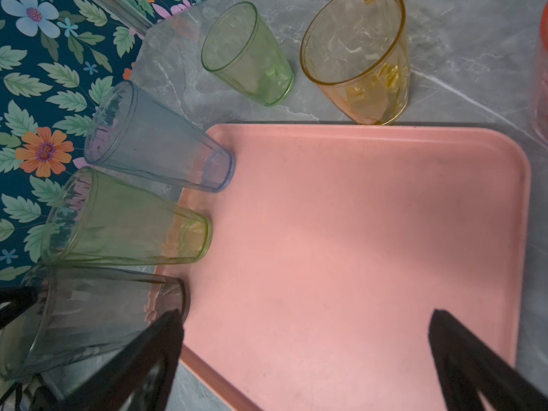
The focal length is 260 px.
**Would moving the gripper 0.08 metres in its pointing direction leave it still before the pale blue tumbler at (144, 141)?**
yes

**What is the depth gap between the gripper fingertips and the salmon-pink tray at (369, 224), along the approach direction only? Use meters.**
roughly 0.127 metres

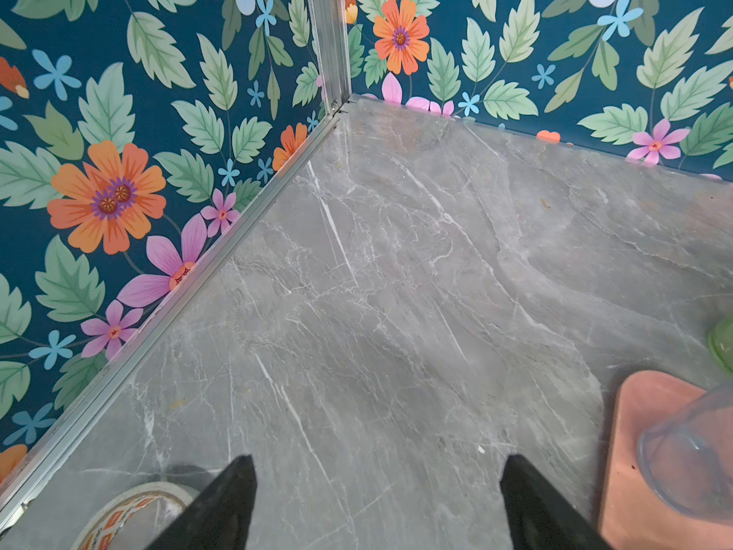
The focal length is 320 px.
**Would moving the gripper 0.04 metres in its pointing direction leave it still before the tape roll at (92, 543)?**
yes

